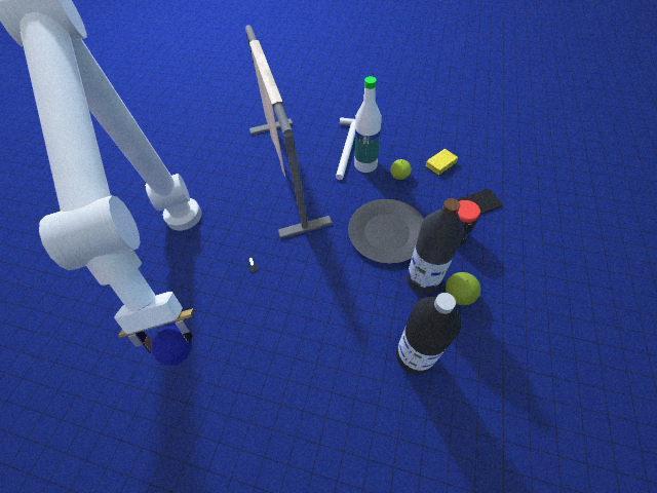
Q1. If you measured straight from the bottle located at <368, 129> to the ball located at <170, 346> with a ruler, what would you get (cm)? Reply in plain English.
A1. roughly 76.2cm

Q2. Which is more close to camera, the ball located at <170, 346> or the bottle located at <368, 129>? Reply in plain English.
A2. The ball.

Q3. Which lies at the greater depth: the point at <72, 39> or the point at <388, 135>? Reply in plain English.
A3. It would be the point at <388, 135>.

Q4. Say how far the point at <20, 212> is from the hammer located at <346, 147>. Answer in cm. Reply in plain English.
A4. My estimate is 109.7cm.

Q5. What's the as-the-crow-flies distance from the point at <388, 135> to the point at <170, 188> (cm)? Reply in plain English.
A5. approx 75.1cm

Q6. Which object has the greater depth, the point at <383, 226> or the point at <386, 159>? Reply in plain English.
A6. The point at <386, 159> is deeper.

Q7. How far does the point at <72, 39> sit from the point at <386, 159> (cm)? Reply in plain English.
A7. The distance is about 86.5cm.

